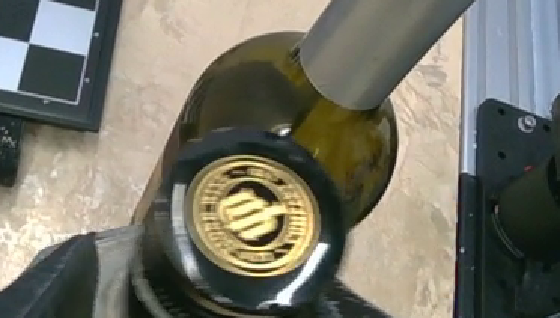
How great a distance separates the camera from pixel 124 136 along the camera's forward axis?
399 millimetres

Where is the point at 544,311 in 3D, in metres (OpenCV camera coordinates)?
(0.169, 0.098, 0.435)

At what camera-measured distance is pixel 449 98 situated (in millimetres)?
516

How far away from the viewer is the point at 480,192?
0.473 meters

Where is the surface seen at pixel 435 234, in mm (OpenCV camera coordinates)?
(104, 51, 452)

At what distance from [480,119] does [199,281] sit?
438 millimetres

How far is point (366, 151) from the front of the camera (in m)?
0.199

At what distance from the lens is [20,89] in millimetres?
366

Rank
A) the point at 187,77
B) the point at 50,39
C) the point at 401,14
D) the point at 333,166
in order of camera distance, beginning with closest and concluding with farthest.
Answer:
the point at 401,14
the point at 333,166
the point at 50,39
the point at 187,77

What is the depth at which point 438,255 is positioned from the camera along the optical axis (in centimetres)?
44.6

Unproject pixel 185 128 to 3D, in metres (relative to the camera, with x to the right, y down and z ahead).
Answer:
(-0.031, -0.010, 0.211)

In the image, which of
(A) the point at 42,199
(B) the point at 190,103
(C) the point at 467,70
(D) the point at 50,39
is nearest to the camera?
(B) the point at 190,103

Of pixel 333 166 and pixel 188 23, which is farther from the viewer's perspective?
pixel 188 23

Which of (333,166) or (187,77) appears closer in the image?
(333,166)

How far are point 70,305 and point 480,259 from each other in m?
0.373

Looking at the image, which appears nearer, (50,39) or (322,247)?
(322,247)

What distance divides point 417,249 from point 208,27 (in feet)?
0.692

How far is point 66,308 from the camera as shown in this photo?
115 millimetres

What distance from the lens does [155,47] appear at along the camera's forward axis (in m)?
0.438

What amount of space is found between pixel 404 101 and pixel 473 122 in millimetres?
57

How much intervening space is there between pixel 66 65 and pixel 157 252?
0.306 m

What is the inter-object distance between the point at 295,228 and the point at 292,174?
10 millimetres

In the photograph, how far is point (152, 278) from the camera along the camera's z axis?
112 mm
